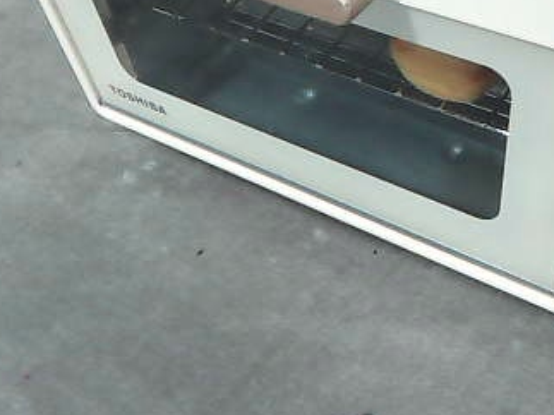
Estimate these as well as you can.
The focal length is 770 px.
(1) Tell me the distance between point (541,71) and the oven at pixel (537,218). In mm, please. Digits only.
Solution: 78
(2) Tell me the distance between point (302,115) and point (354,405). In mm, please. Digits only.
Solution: 184
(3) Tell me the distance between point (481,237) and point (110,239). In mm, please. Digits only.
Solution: 219
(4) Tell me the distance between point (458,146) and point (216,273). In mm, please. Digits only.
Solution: 151
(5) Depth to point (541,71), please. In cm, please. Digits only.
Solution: 26.0
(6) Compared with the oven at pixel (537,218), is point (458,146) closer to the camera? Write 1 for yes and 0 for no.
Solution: 0
